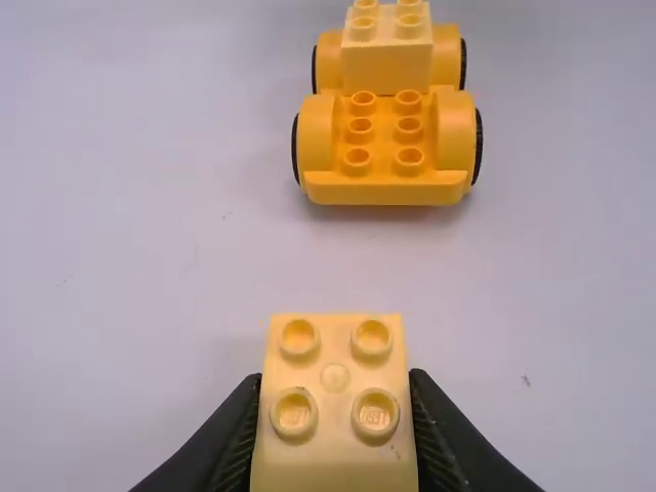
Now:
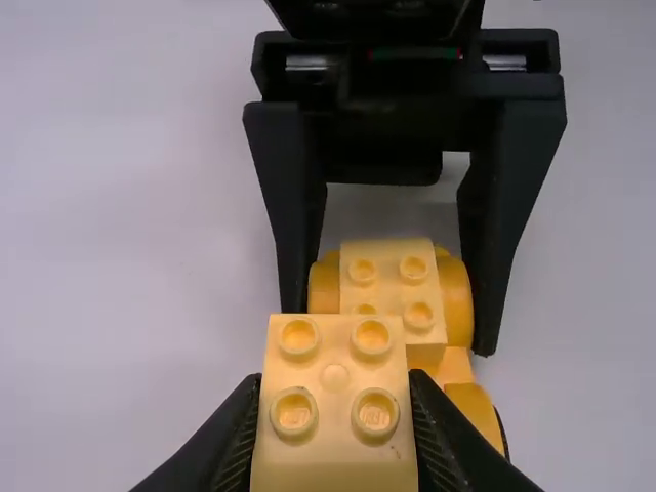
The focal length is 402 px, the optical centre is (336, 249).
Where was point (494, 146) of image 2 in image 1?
moved
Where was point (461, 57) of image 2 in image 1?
out of view
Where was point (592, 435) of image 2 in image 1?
[554, 190]
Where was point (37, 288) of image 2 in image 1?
[51, 111]
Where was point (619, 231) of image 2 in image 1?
[593, 63]
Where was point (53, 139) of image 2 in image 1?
[74, 20]
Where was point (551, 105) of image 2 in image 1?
moved
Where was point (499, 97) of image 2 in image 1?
out of view
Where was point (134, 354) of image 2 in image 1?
[135, 148]
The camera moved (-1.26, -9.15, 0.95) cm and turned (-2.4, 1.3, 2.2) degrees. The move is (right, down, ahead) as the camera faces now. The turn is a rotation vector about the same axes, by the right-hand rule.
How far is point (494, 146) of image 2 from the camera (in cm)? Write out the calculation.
Same point in image 1: it moved, so can't triangulate
Depth ≈ 12.2 cm
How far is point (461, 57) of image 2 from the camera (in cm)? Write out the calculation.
Same point in image 1: out of view, so can't triangulate
Depth ≈ 12.3 cm
